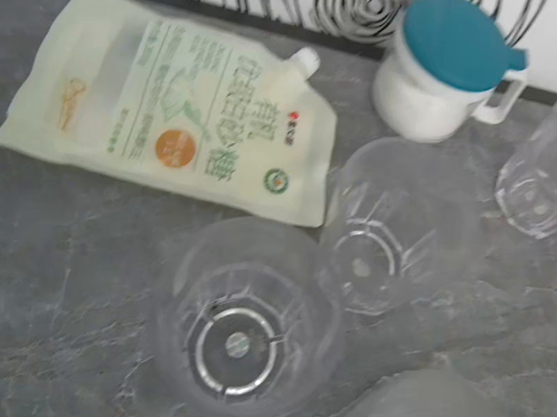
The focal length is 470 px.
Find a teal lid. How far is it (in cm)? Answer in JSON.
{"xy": [455, 39], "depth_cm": 33.6}
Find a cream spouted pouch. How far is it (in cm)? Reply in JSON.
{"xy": [153, 100], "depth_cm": 32.0}
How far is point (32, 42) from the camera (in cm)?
32.9
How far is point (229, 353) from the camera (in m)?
0.276
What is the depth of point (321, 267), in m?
0.317
